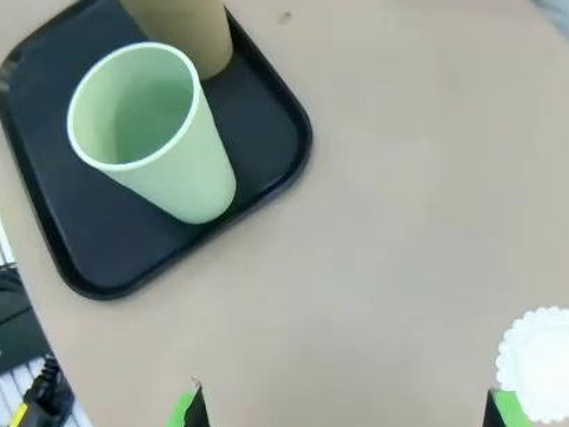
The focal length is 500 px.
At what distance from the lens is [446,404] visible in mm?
369

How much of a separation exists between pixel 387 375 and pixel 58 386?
0.398m

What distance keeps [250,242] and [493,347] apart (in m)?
0.223

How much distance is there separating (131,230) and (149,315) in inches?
3.12

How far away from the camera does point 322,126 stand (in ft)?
1.474

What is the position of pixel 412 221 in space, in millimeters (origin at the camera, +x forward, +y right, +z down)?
(415, 108, 6)

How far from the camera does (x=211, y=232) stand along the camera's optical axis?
42.1 cm

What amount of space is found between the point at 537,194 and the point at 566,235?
1.80 inches

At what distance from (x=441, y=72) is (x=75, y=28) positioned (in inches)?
15.89

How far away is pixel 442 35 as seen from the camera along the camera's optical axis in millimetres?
465

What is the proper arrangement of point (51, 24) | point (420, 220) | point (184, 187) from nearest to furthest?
point (184, 187)
point (420, 220)
point (51, 24)

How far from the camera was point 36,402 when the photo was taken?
0.509 m

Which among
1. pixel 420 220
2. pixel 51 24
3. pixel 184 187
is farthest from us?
pixel 51 24

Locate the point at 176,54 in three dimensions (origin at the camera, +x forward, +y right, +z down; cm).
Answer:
(29.9, -6.8, -9.9)

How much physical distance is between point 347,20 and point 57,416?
1.792 feet

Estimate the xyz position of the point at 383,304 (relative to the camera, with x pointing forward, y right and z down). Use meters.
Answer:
(0.399, 0.080, 0.074)

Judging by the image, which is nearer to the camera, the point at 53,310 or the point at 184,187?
the point at 184,187

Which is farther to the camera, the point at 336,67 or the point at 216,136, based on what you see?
the point at 336,67

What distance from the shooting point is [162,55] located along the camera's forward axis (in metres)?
0.308

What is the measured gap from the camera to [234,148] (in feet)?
1.482

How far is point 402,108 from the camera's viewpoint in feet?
1.463

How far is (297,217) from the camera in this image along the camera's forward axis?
1.405 ft
